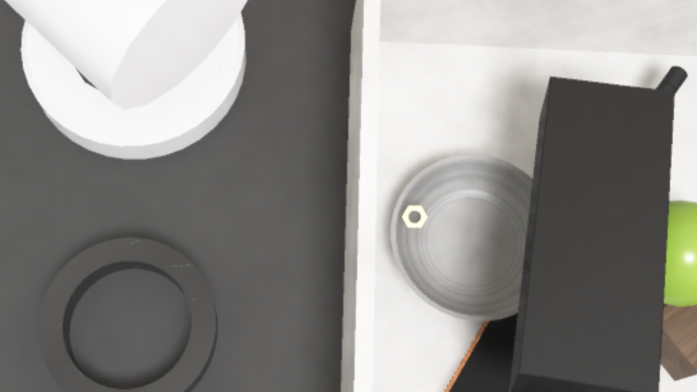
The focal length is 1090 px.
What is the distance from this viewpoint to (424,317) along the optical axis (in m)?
0.68

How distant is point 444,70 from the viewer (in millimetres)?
721

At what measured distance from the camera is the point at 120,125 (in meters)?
0.66

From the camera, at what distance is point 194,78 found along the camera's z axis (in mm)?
674

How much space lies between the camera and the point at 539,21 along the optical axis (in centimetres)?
68.7

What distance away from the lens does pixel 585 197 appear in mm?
572

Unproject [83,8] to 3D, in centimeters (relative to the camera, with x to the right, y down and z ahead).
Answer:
(-13.2, -9.4, 53.5)

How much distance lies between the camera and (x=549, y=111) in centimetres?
59.3

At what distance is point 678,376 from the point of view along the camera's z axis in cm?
66.5

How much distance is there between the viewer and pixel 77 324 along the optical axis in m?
0.66
